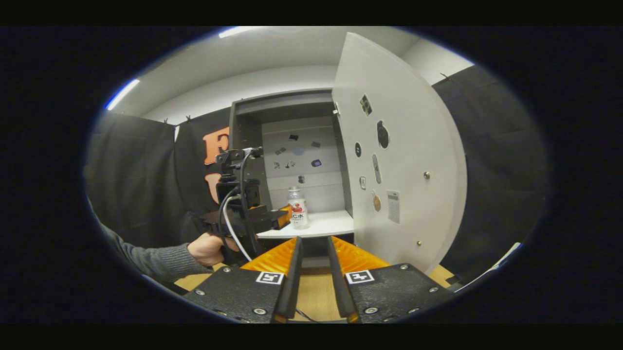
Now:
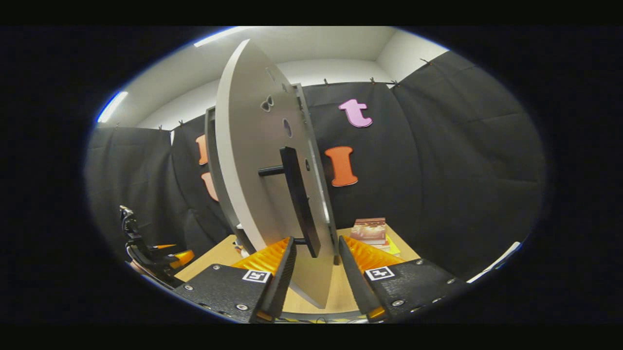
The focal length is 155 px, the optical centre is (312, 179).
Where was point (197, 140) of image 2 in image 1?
[205, 138]
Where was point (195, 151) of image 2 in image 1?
[200, 150]
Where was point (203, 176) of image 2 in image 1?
[207, 177]
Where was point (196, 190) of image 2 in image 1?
[197, 192]
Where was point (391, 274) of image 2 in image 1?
on the gripper
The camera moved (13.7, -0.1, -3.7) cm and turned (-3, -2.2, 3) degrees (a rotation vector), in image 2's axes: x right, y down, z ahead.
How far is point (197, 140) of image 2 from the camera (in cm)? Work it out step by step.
In image 1: (205, 138)
Lens distortion: too large to triangulate
Depth ≈ 82.3 cm
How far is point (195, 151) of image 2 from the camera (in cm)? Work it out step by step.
In image 1: (200, 150)
Lens distortion: too large to triangulate
Depth ≈ 83.3 cm
